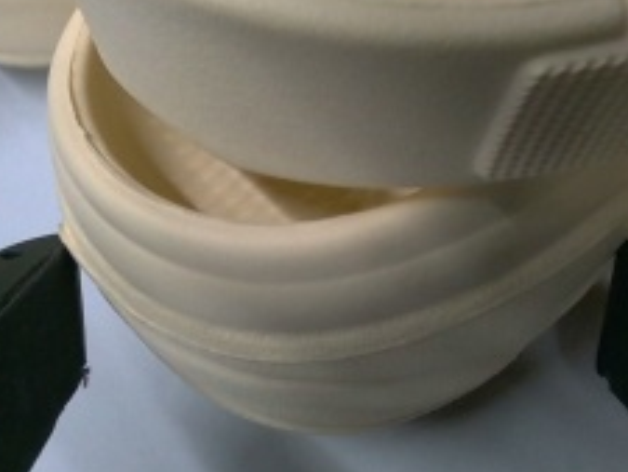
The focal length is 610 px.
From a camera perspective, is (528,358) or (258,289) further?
(528,358)

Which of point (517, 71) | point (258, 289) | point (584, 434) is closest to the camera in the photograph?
point (517, 71)

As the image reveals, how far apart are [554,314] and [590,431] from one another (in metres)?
0.040

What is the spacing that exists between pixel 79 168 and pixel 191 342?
25mm

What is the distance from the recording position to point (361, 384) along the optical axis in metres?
0.079

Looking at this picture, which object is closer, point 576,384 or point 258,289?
point 258,289

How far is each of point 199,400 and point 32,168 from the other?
8.2 cm

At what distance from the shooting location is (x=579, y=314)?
0.119m

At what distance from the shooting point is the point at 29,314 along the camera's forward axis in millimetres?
73

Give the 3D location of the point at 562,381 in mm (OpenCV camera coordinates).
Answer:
(48, 28, 121)

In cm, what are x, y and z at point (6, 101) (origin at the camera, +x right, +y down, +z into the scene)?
(-9.2, -4.0, 17.5)

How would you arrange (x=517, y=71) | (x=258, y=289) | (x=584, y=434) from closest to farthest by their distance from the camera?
(x=517, y=71) → (x=258, y=289) → (x=584, y=434)

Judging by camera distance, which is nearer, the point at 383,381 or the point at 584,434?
the point at 383,381

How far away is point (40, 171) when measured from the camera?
16.1 centimetres

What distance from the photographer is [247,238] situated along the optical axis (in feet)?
0.211

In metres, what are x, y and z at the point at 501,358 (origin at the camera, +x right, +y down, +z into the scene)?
(0.027, 0.018, 0.090)

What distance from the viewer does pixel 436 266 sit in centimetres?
6.8

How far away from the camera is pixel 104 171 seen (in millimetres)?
70

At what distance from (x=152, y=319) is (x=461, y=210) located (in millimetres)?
40

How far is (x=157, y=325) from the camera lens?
0.076m

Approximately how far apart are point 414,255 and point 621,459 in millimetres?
76

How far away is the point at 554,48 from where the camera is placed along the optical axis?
0.152 ft

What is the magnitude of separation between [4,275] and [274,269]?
0.120ft
